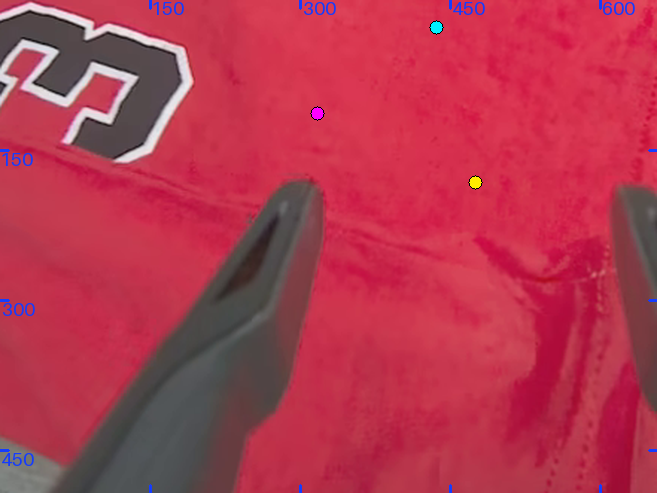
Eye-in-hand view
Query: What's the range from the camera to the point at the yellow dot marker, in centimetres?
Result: 17.5 cm.
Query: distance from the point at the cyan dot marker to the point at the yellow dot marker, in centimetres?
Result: 5.0 cm.
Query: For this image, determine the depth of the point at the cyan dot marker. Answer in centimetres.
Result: 19.6 cm.
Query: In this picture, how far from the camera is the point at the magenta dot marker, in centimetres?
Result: 19.4 cm.
